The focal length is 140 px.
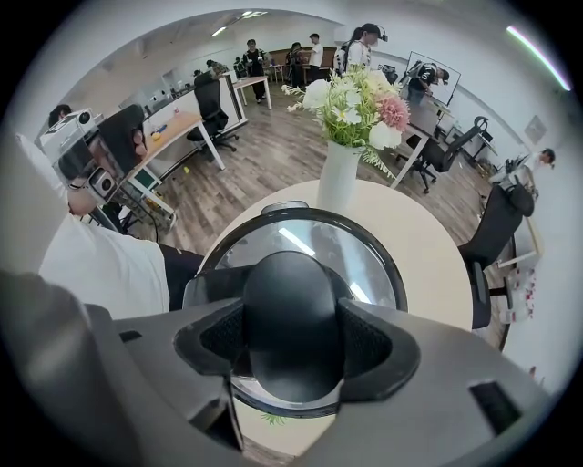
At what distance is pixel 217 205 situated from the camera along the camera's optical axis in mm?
1419

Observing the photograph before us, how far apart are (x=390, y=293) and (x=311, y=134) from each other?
2.441 meters

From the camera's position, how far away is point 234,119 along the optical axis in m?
2.081

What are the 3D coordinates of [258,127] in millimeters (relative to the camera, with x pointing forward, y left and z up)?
(2148, 650, 1965)

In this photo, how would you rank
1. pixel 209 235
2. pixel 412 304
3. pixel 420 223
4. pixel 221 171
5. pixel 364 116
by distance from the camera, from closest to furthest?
pixel 364 116, pixel 412 304, pixel 420 223, pixel 209 235, pixel 221 171

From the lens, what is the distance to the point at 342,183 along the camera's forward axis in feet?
0.952

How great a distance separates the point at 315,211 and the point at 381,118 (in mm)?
171

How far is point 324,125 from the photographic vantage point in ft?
0.646

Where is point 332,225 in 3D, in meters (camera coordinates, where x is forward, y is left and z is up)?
(0.150, -0.044, 0.008)

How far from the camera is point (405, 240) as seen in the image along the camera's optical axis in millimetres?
373

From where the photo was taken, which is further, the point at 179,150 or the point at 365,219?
the point at 179,150

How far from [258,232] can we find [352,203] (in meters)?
0.386

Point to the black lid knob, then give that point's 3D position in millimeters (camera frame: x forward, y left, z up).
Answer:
(291, 311), at (90, 1, -56)

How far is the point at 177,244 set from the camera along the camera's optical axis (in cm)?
125.3

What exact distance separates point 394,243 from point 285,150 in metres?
1.863

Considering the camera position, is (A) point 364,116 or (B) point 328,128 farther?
(B) point 328,128

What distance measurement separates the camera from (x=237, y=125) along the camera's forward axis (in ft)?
7.090

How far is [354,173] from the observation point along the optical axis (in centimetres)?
27.3
